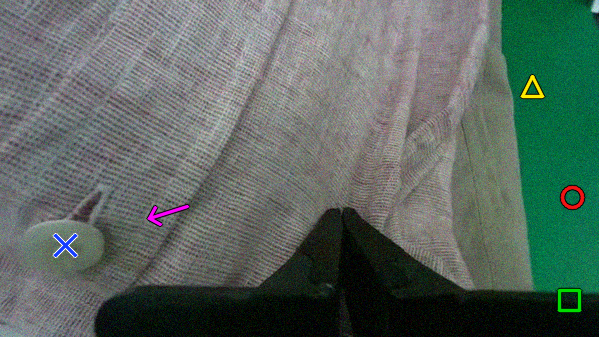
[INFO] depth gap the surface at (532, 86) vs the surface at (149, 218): 5 inches
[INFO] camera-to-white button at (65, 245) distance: 3 inches
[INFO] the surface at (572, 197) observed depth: 6 inches
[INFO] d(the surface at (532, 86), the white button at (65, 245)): 10 inches
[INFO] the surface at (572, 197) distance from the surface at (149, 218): 8 inches
